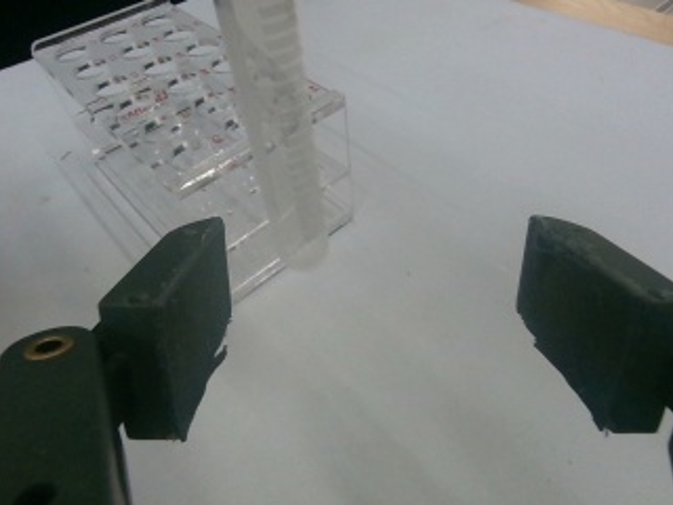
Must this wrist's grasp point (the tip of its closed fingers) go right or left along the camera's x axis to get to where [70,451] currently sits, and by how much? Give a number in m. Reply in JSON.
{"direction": "left", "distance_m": 0.040}

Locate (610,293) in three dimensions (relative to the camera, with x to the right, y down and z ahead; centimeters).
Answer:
(4.5, 0.7, 7.3)

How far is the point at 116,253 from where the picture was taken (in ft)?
0.770

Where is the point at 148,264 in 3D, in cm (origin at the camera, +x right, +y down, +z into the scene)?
(-3.3, 0.2, 8.1)

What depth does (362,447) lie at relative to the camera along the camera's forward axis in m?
0.166

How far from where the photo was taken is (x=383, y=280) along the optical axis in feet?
0.700

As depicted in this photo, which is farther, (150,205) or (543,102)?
(543,102)

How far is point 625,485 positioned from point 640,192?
0.152m

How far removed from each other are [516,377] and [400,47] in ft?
0.893

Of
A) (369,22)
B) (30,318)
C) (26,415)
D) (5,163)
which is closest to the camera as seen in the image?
(26,415)

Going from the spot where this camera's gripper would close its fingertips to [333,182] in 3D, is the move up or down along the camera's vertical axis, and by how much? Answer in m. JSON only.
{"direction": "up", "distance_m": 0.046}

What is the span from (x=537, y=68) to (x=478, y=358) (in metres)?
0.235

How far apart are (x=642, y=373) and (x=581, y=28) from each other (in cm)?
36.9

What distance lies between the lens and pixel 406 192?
0.250 meters

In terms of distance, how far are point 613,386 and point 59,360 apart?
85mm

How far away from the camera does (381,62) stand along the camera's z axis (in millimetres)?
341

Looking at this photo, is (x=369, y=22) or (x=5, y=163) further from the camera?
(x=369, y=22)

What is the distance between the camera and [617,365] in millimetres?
73

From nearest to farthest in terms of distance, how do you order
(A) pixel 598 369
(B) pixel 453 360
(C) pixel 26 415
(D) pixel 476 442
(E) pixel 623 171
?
(C) pixel 26 415 < (A) pixel 598 369 < (D) pixel 476 442 < (B) pixel 453 360 < (E) pixel 623 171

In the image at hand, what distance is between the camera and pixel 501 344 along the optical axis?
7.41 inches

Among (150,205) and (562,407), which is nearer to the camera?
(562,407)

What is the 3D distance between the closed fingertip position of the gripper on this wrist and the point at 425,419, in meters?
0.085

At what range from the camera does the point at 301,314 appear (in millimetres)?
205

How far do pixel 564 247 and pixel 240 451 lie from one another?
137 millimetres

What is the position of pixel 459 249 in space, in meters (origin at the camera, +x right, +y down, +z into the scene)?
(0.060, -0.002, 0.221)

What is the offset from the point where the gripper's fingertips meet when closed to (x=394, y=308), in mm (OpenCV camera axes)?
(15, 18, 91)

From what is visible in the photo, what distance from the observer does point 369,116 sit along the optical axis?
0.297m
